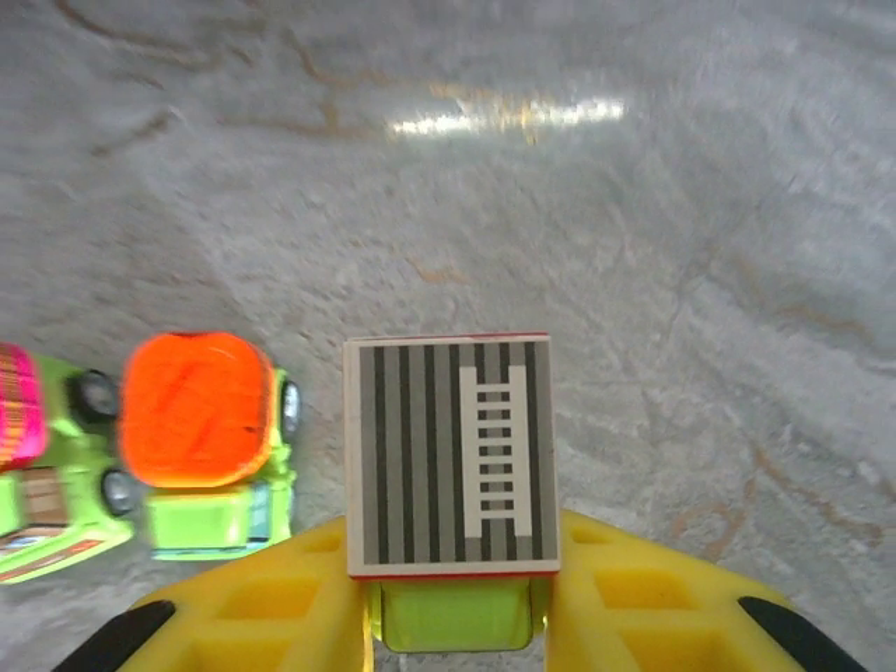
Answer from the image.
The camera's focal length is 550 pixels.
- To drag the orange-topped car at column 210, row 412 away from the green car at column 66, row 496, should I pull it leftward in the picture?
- no
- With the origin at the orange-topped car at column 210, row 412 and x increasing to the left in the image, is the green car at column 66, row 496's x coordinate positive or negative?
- positive
